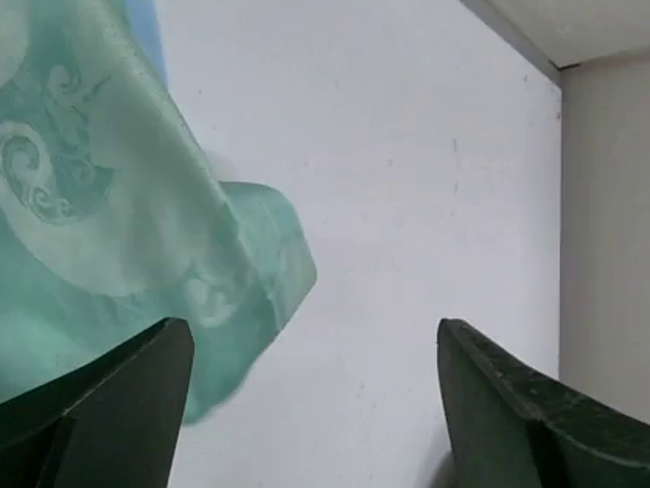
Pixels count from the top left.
Measured from the camera, pixel (x=555, y=428) is 3.0 in away.
Pixel (x=44, y=411) has a depth from the camera of 3.5 in.
The range from the camera to pixel (x=423, y=379) is 16.9 in.
The depth of pixel (x=384, y=352) exceeds that of pixel (x=622, y=437) by 12.3 in.
